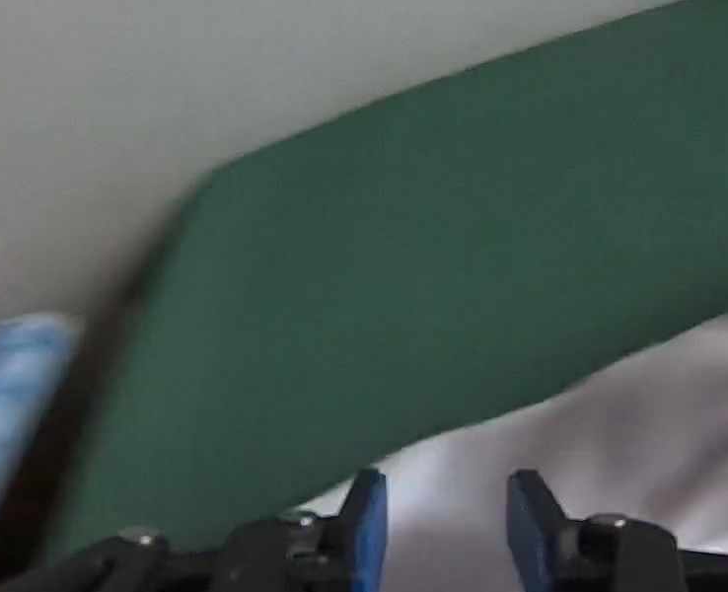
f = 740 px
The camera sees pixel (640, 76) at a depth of 0.305m.
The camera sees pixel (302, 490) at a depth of 0.225m.
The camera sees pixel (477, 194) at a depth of 0.295m.
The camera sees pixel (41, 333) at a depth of 0.444m.
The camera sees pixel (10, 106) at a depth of 0.421m.
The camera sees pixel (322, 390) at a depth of 0.254m.
